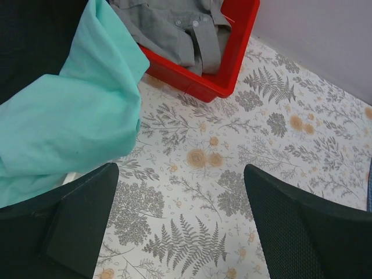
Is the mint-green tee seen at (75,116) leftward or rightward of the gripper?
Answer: left
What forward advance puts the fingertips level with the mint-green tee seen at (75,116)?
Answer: 12.2 centimeters
